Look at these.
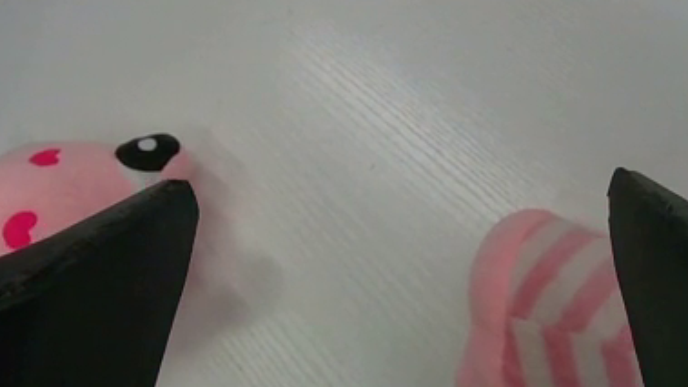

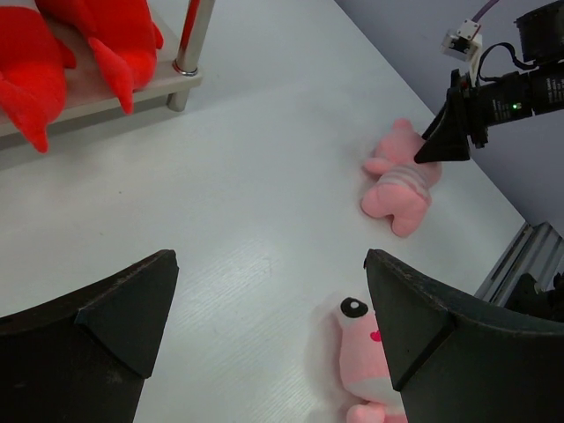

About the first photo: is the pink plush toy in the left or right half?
left
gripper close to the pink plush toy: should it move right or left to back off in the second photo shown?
left
